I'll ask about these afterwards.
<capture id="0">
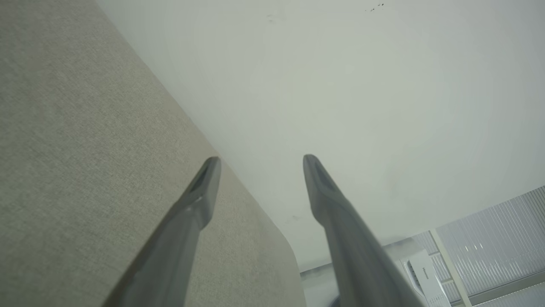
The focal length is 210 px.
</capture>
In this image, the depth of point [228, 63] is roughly 55cm.
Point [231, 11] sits 49cm from the camera.
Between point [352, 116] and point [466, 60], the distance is 40cm.
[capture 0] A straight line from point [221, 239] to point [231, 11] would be 49cm long.
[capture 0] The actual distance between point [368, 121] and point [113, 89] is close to 70cm.
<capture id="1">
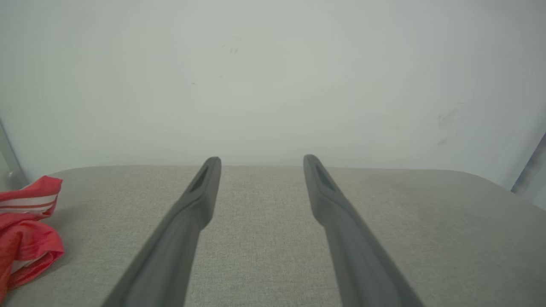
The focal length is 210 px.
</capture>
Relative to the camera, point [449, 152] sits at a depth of 76cm.
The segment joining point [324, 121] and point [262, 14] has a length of 34cm.
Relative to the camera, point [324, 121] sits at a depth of 65cm.
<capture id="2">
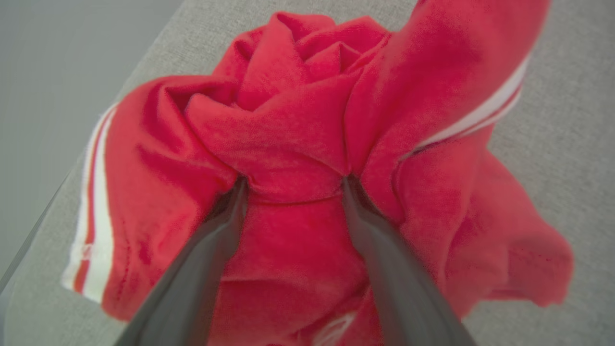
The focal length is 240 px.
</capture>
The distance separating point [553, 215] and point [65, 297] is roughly 29cm.
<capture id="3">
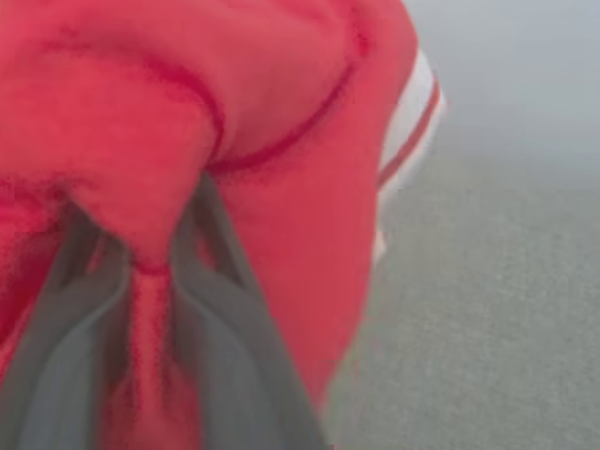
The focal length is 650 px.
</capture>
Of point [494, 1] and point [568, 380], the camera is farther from point [494, 1].
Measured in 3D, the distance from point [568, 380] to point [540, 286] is 5cm.
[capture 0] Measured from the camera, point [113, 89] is 26cm away.
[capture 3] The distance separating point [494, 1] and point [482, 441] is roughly 33cm.
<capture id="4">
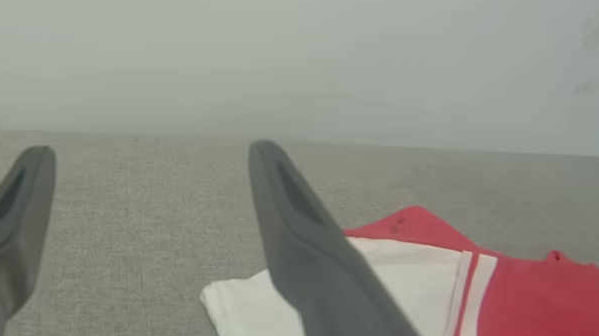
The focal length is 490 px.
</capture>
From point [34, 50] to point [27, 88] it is 5cm.
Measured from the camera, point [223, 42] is 57cm away.
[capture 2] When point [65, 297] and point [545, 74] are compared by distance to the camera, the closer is point [545, 74].
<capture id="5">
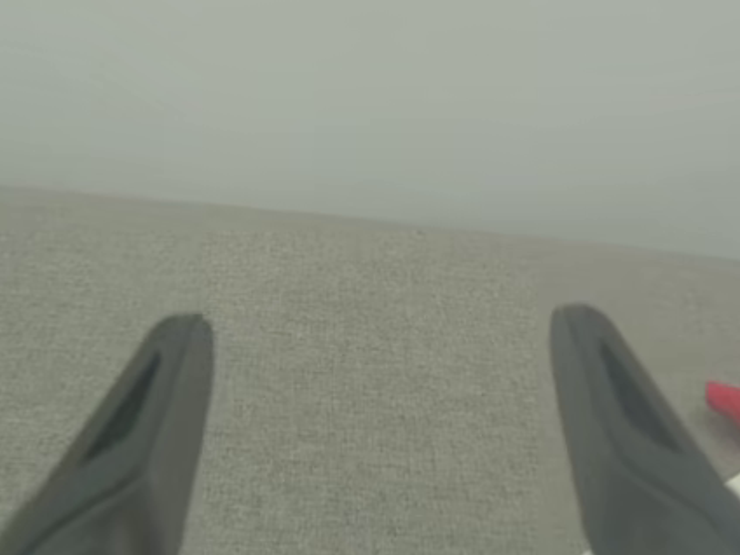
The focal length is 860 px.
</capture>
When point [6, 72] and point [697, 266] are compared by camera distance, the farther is point [6, 72].
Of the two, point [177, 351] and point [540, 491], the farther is point [540, 491].
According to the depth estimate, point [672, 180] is 61cm from the camera.
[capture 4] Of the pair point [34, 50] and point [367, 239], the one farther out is point [34, 50].
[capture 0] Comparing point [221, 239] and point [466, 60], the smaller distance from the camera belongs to point [221, 239].
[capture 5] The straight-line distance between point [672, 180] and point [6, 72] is 46cm.
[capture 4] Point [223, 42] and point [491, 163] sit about 31cm from each other.
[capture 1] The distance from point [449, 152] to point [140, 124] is 106cm.
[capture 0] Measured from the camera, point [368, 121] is 71cm away.
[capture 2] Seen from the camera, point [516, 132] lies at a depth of 12cm.
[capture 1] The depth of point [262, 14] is 52cm.
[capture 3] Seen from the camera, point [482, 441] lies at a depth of 30cm.
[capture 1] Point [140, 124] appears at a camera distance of 58cm.
